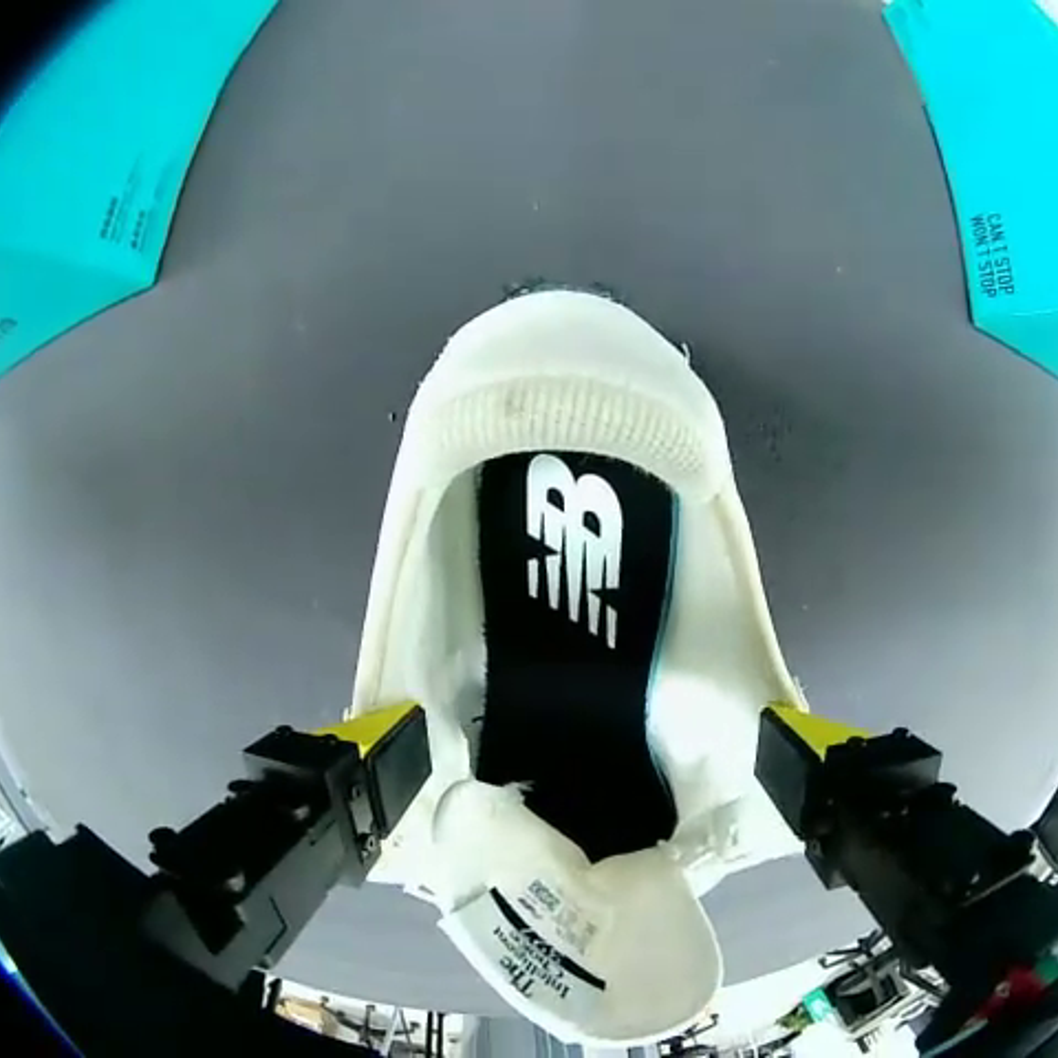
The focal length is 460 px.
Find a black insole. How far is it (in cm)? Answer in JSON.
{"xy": [576, 527], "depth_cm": 13.3}
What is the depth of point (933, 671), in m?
0.228
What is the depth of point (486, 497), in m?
0.134
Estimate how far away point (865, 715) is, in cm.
22.5
